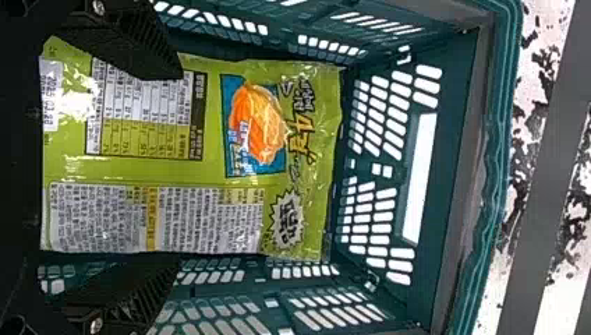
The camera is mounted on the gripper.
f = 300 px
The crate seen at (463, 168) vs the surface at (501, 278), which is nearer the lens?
the crate seen at (463, 168)

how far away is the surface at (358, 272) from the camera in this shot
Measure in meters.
0.252 m

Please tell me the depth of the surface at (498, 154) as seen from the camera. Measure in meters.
0.150 m

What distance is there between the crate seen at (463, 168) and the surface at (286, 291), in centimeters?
14.4 cm

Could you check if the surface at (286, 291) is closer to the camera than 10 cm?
nope

